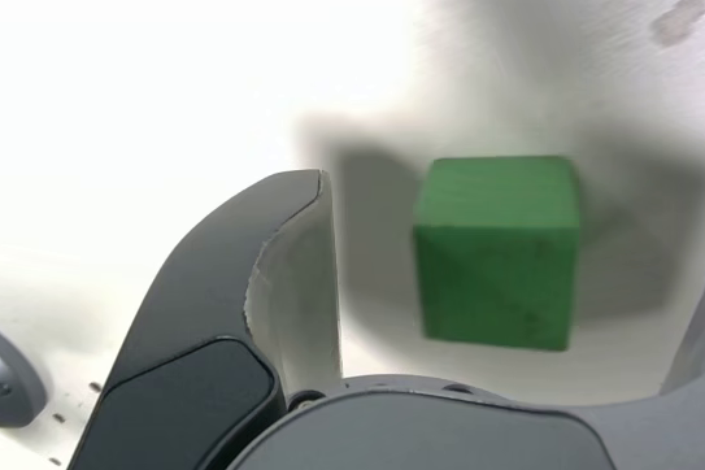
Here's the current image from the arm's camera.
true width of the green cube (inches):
1.6
